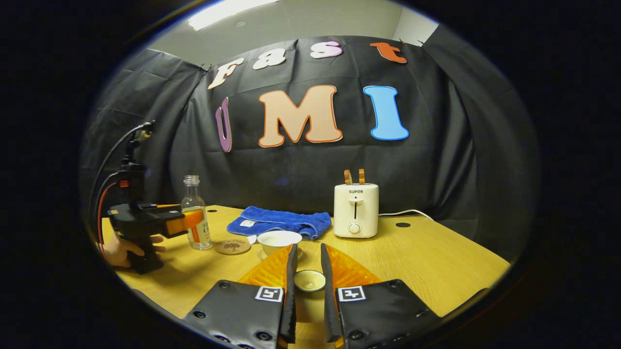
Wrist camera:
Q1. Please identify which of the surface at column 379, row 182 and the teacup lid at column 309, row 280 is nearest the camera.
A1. The teacup lid at column 309, row 280.

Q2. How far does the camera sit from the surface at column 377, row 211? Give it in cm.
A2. 37.9 centimeters.

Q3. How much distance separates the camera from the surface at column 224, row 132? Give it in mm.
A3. 715 millimeters.

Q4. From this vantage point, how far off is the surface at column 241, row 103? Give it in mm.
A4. 693 millimeters.

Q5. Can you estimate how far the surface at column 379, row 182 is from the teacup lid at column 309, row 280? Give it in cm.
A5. 55.1 centimeters.

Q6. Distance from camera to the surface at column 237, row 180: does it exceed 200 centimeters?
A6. No.

